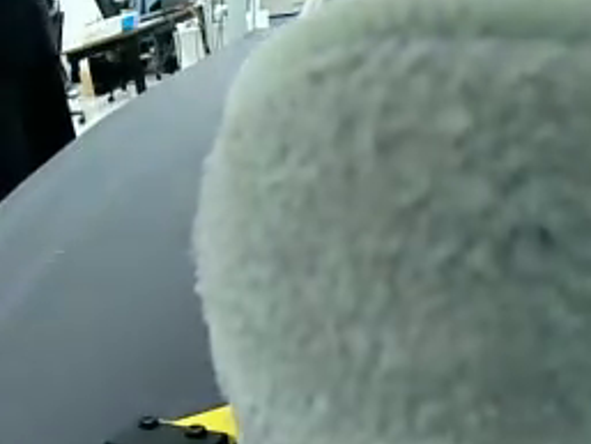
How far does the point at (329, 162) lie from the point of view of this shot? 4.8 centimetres
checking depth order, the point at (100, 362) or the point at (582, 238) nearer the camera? the point at (582, 238)
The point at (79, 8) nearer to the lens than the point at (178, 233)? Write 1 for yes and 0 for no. 0
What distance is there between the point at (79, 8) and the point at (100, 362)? 507.1 centimetres
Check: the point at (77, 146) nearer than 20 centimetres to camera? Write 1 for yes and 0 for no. 0
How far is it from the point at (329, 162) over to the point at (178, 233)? 21.8 centimetres
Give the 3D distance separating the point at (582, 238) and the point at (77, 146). 48.2 centimetres
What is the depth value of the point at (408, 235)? 4.5 centimetres
